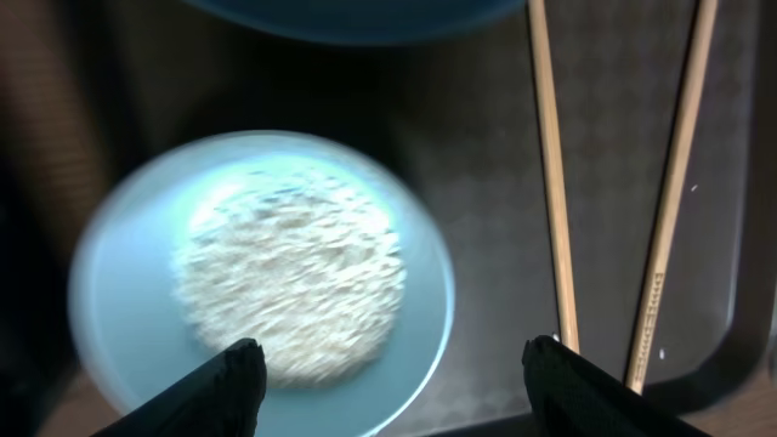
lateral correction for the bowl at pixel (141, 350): left
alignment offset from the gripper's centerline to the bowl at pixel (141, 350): left: 89 mm and down: 31 mm
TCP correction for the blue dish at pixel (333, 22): left: 18 mm and up: 74 mm
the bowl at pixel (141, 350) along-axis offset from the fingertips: 34 mm
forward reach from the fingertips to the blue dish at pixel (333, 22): 70 mm
